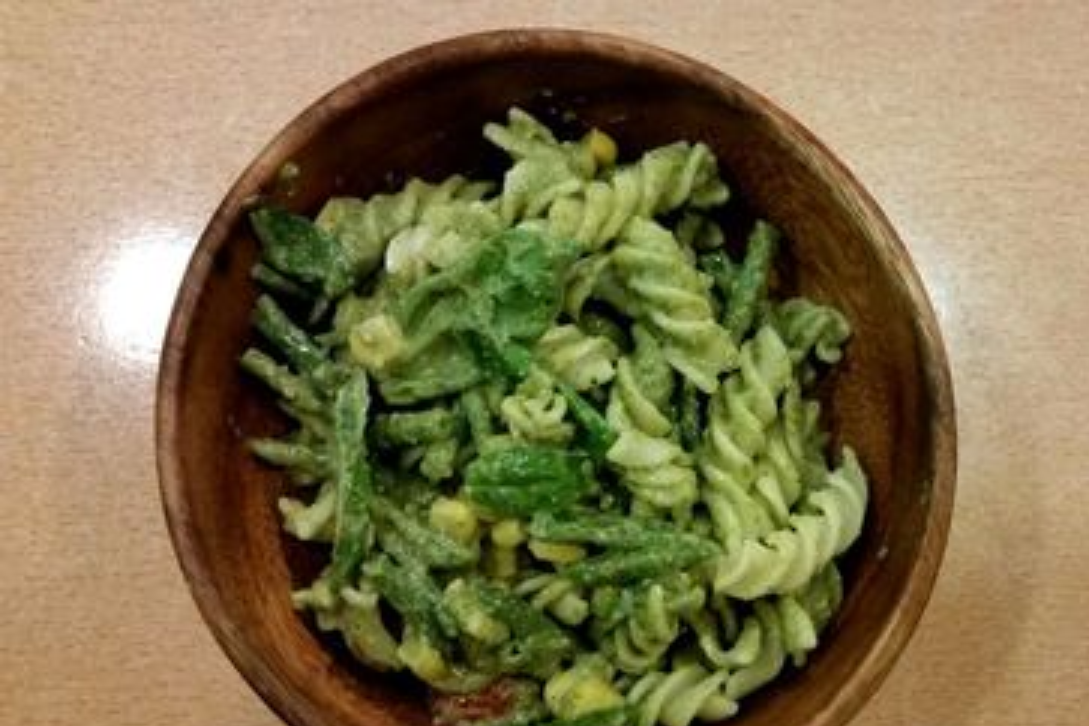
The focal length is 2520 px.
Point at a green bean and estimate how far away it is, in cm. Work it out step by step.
Pixel: (352, 481)
Endpoints: (346, 583), (355, 373)
Span in the image = √((355 − 346)² + (583 − 373)²) = 210 px
Actual span ≈ 4.2 cm
Depth = focal length × actual span ÷ span in the image = 2520 × 4.2 ÷ 210 = 50.4 cm
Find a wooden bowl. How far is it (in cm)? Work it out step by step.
Pixel: (439, 145)
Endpoints: (181, 559), (919, 289)
Span in the image = √((919 − 181)² + (559 − 289)²) = 786 px
Actual span ≈ 15.8 cm
Depth = focal length × actual span ÷ span in the image = 2520 × 15.8 ÷ 786 = 50.7 cm
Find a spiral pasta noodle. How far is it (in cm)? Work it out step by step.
Pixel: (799, 538)
Endpoints: (730, 595), (865, 484)
Span in the image = √((865 − 730)² + (595 − 484)²) = 175 px
Actual span ≈ 3.5 cm
Depth = focal length × actual span ÷ span in the image = 2520 × 3.5 ÷ 175 = 50.4 cm
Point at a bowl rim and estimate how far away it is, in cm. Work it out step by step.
Pixel: (175, 418)
Endpoints: (241, 172), (871, 694)
Span in the image = √((871 − 241)² + (694 − 172)²) = 818 px
Actual span ≈ 15.9 cm
Depth = focal length × actual span ÷ span in the image = 2520 × 15.9 ÷ 818 = 49.0 cm
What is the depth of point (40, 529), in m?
0.558
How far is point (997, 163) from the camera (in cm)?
59.6
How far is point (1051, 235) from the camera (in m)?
0.594
